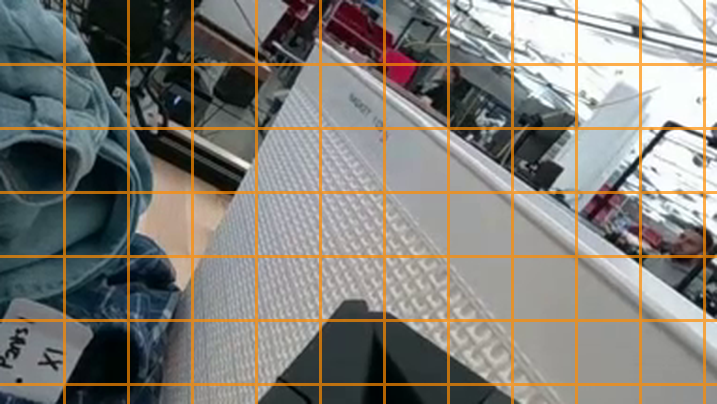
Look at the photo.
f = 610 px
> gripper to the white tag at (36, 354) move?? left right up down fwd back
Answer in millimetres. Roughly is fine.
Left 133 millimetres; down 92 millimetres; forward 149 millimetres
